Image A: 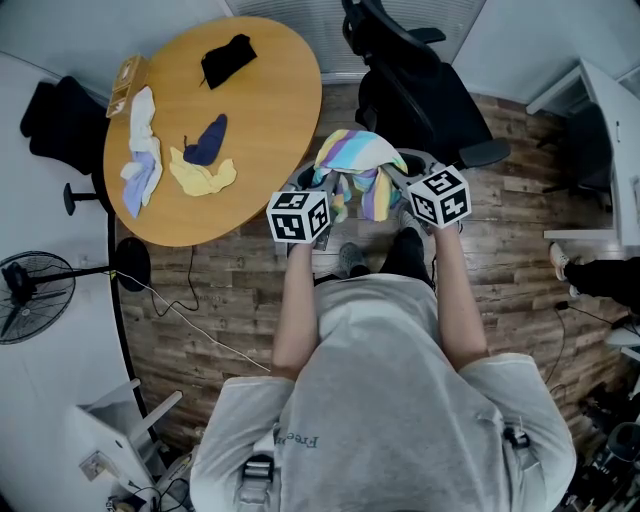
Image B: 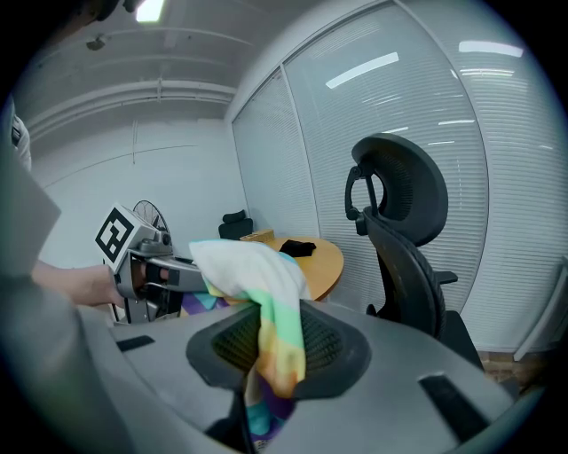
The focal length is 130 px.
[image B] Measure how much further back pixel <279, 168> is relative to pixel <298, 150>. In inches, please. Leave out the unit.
8.3
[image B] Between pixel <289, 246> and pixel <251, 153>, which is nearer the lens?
pixel <289, 246>
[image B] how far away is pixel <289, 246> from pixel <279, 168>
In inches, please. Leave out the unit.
29.9
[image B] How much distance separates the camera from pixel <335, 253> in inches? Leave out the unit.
27.7
